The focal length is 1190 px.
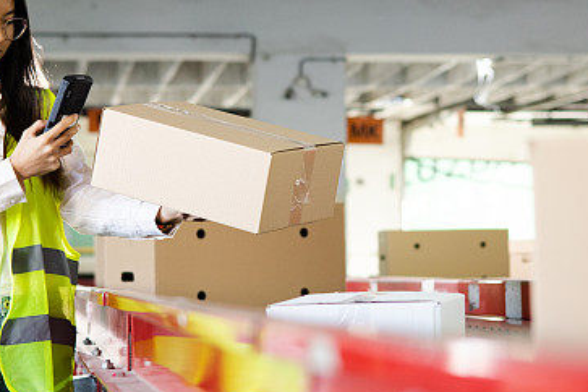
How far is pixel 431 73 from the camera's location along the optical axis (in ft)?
40.1

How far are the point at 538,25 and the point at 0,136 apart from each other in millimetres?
5171

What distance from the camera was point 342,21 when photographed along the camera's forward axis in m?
6.94

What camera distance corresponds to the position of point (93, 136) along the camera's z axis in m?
13.2

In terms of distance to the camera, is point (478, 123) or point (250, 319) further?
point (478, 123)

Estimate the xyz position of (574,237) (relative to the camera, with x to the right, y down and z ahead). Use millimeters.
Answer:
(245, 36, 1036)

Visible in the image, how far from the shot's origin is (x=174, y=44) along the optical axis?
687 cm

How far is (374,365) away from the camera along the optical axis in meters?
1.13

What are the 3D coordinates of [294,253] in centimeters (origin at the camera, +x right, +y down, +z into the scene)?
(0, 15, 316)

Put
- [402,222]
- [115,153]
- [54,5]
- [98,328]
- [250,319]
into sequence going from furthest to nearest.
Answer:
[402,222]
[54,5]
[98,328]
[115,153]
[250,319]

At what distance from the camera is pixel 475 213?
1967 centimetres

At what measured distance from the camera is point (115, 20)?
22.5 ft

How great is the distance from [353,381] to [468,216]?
18.6 m

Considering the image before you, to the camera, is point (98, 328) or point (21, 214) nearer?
point (21, 214)

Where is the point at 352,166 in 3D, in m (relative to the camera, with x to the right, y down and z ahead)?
(0.88, -0.45, 18.01)

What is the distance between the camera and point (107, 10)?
22.5 feet

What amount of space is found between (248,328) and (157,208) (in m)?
0.73

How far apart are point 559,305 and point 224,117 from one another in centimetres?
120

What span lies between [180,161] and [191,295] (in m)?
1.20

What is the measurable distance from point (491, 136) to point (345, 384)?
18.4m

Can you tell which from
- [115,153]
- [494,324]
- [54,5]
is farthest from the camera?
[54,5]

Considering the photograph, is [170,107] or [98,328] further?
[98,328]

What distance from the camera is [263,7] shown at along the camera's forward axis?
22.7 feet
